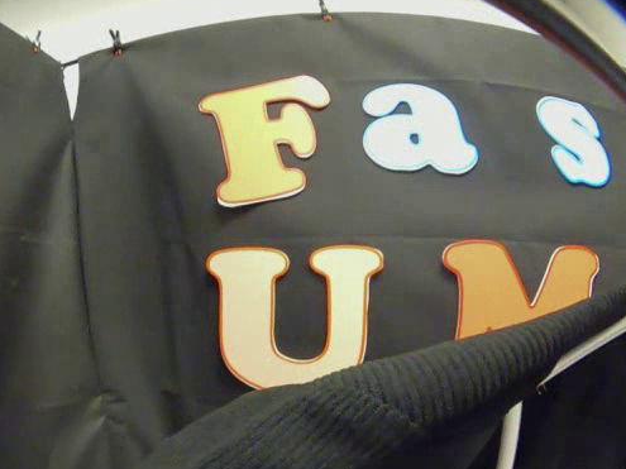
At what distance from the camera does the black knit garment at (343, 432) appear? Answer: About 11 centimeters.
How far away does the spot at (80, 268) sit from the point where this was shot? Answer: I'd estimate 78 centimeters.
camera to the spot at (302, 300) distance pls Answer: Roughly 73 centimeters from the viewpoint.
